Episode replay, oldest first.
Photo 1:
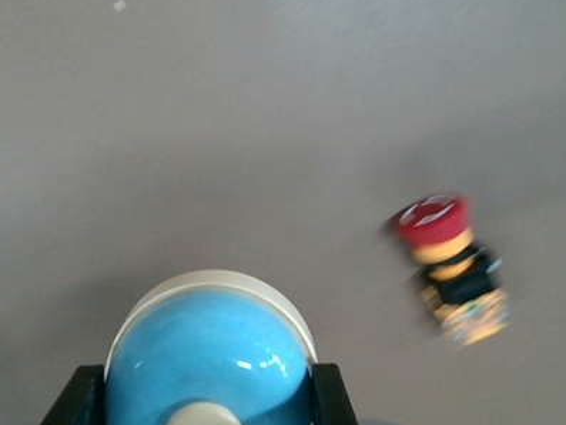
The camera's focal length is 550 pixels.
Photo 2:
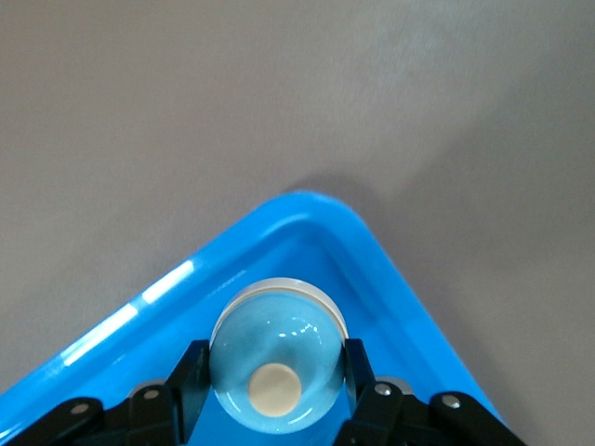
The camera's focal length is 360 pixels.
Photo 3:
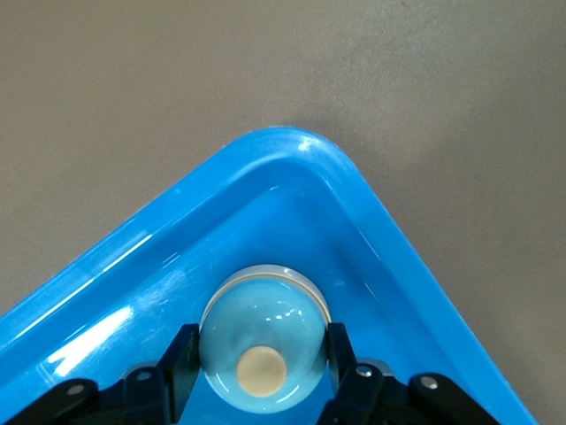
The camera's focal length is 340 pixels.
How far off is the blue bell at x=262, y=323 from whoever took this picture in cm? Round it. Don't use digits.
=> Fourteen centimetres.
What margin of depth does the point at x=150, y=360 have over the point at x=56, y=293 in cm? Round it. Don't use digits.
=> Four centimetres.
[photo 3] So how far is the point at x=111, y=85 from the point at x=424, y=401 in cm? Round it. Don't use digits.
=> Nineteen centimetres.
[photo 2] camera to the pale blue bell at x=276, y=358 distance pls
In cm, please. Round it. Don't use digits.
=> Thirteen centimetres.
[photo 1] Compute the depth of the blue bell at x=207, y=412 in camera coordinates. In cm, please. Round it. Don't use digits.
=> Thirteen centimetres.
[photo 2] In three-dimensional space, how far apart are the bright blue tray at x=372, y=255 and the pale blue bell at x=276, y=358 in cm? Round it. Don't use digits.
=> Seven centimetres.
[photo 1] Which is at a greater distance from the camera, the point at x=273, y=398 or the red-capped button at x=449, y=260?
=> The red-capped button at x=449, y=260.
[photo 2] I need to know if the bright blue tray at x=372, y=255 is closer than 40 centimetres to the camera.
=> Yes.
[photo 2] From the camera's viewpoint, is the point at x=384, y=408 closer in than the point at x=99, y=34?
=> Yes.
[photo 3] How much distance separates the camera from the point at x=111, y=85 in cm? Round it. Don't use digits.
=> Seventeen centimetres.
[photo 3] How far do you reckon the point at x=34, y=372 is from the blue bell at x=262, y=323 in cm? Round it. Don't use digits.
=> Thirteen centimetres.
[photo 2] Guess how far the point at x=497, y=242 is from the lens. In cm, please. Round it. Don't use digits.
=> Twenty centimetres.
